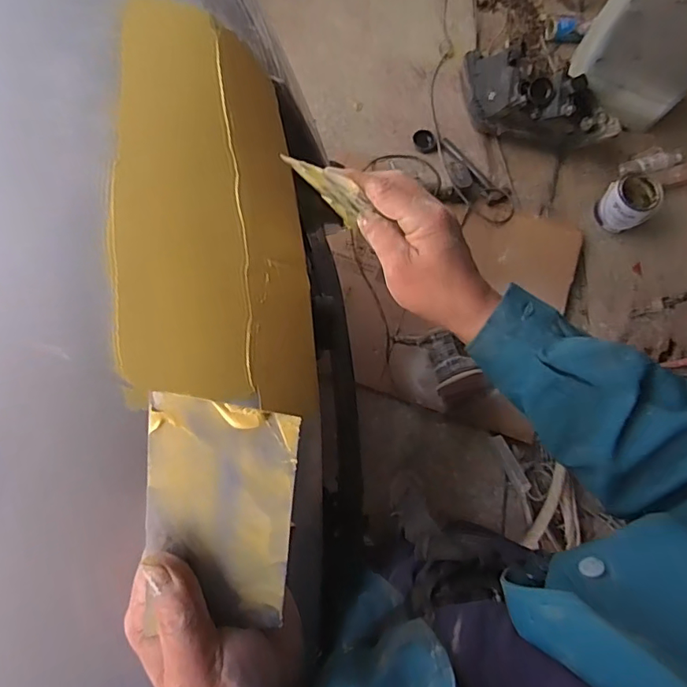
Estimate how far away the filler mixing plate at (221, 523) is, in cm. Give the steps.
Opposite edges: (218, 401), (220, 624)
Physical span ≈ 11.8 cm
Span in pixels = √((220 − 218)² + (624 − 401)²) = 223 px
Focal length ≈ 510 px
Distance = focal length × physical span / span in pixels = 510 × 11.8 / 223 = 27.0 cm
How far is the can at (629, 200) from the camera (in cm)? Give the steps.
Opposite edges: (652, 180), (603, 229)
Physical span ≈ 23.3 cm
Span in pixels = √((652 − 603)² + (229 − 180)²) = 69 px
Distance = focal length × physical span / span in pixels = 510 × 23.3 / 69 = 172.2 cm
